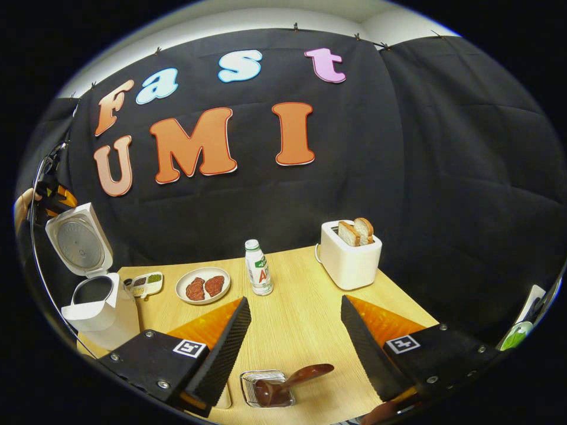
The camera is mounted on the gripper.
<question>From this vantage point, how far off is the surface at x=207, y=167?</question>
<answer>26.8 in or so.</answer>
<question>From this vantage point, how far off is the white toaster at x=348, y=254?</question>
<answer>16.9 in or so.</answer>
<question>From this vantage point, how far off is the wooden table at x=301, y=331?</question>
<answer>14.0 in or so.</answer>
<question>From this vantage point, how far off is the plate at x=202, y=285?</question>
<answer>21.7 in or so.</answer>
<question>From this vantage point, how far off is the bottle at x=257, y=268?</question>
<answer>18.6 in or so.</answer>
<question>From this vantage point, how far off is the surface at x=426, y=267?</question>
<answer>25.9 in or so.</answer>
